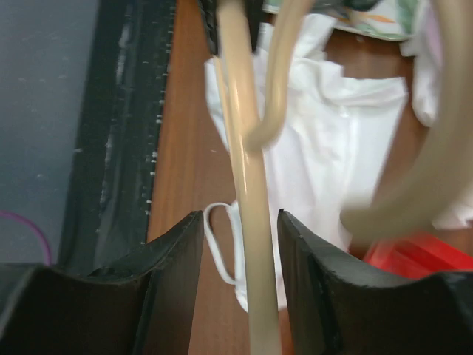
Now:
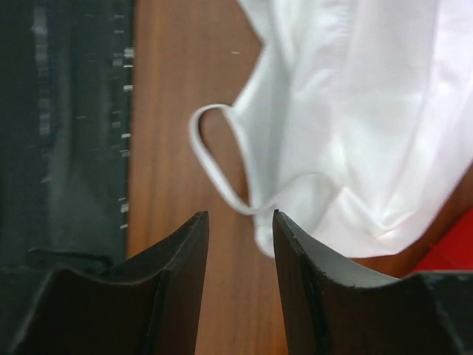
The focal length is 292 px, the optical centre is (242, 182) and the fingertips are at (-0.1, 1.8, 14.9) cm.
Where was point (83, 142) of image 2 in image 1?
[123, 206]
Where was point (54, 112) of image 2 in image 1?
[109, 188]
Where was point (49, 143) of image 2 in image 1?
[103, 207]
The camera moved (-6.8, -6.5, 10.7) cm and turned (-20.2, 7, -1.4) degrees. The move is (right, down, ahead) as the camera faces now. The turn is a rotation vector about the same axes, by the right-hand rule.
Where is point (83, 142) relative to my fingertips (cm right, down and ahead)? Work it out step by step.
In image 1: (123, 206)
Lens distortion: small
Corrected for the turn = (123, 206) rotated by (20.2, -7, 1.4) degrees = (74, 95)
Disparity in y = 95 - 142 = -47 px
Pixels from centre = 95 - 182 = -87 px
Depth = (focal length * move down - pixels from centre * move ahead) / disparity = (292 * (-6.5) - (-87) * 10.7) / (-47) = (-1898 - (-930.9)) / (-47) = -967.1 / (-47) = 20.6 cm
Right of the camera = (x - centre x) * depth / focal length = (83 - 242) * 20.6 / 292 = -11.2 cm
Down from the camera = (y - centre y) * depth / focal length = (142 - 182) * 20.6 / 292 = -2.8 cm
Offset = (right, down, depth) - fingertips = (-11.2, -2.8, 20.6) - (-0.1, 1.8, 14.9) = (-11.1, -4.6, 5.7) cm
Would closing now pinch that exact spot? no
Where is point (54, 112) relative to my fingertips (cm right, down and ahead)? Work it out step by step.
In image 1: (109, 188)
Lens distortion: small, but the shift is too small to rely on once the turn is undone
Depth ~ 21.1 cm
Right of the camera ~ -13.8 cm
Down from the camera ~ -5.1 cm
Offset = (right, down, depth) - fingertips = (-13.8, -5.1, 21.1) - (-0.1, 1.8, 14.9) = (-13.7, -6.9, 6.2) cm
Would closing now pinch that exact spot? no
